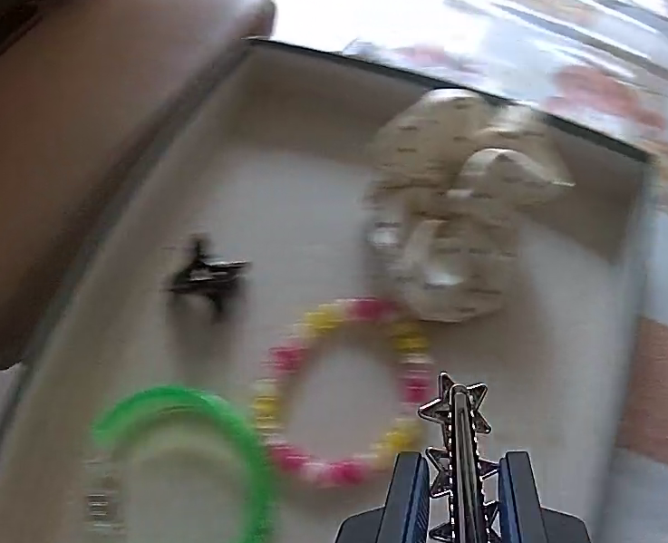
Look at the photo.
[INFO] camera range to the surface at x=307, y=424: 8 inches.
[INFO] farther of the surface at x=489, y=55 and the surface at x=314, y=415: The surface at x=489, y=55.
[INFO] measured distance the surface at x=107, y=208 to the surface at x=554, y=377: 15 inches.
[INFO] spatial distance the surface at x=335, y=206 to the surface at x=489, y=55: 6 inches.
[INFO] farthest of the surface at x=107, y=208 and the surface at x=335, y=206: The surface at x=107, y=208.
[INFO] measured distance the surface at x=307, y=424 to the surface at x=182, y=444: 2 inches.
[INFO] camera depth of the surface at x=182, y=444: 8 inches.
